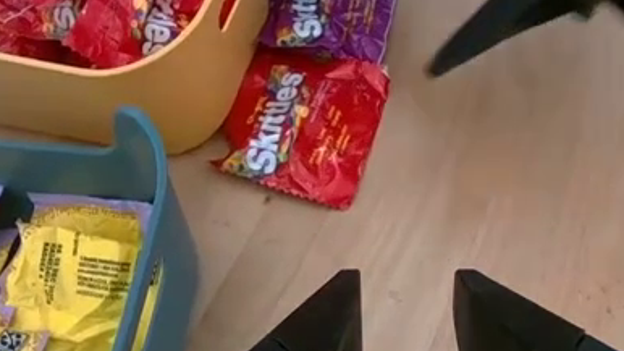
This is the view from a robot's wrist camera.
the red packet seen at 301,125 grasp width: 72mm.
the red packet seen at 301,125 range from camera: 251mm.
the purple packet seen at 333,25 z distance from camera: 275mm.
